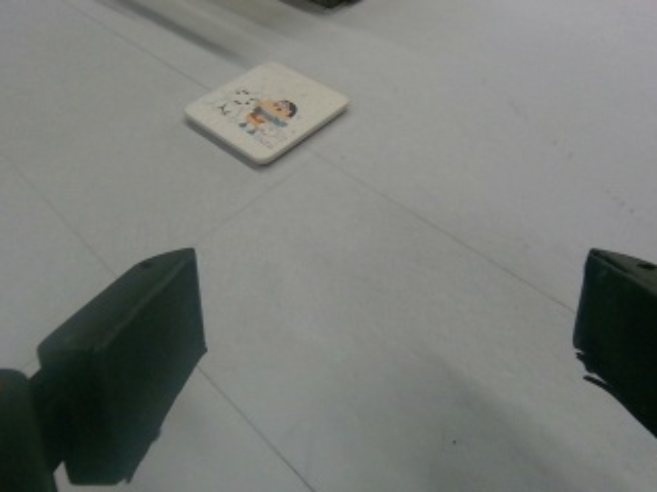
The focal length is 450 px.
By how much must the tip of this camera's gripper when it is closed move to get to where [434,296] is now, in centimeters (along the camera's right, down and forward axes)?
(2.2, 1.1, 3.9)

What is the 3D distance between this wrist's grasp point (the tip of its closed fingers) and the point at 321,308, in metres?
0.044

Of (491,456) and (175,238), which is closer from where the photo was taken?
(491,456)

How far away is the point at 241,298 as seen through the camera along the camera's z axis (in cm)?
15.5

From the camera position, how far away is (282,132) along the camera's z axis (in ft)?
0.641

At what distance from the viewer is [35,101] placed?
232 mm

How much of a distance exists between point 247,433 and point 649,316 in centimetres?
10.4

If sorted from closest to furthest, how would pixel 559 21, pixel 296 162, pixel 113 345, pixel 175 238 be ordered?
pixel 113 345 < pixel 175 238 < pixel 296 162 < pixel 559 21

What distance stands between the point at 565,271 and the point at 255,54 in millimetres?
193

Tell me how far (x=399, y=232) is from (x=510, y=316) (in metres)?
0.049

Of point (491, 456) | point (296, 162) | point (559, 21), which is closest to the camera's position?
point (491, 456)

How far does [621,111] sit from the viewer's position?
0.669 feet

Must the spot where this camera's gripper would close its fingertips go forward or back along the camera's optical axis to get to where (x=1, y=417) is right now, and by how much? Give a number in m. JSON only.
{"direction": "back", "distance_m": 0.057}

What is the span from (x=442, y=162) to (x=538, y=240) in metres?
0.052

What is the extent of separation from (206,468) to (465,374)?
79 mm

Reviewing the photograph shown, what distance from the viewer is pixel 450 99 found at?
21.5 centimetres

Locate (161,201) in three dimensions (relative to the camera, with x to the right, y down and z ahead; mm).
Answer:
(-67, -18, 183)

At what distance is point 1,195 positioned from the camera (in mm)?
191

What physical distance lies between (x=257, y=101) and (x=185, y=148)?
4.0 cm

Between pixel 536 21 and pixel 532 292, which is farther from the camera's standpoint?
pixel 536 21

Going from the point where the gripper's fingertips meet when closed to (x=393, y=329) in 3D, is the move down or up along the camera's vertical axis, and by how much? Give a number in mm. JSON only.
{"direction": "down", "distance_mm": 21}

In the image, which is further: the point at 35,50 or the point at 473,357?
the point at 35,50

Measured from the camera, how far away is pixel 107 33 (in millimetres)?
271

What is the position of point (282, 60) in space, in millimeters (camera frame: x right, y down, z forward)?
(-25, -101, 242)

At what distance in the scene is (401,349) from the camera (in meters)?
0.140

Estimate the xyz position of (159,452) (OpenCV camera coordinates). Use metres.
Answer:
(-0.047, 0.058, 0.126)

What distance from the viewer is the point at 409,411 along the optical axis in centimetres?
12.9
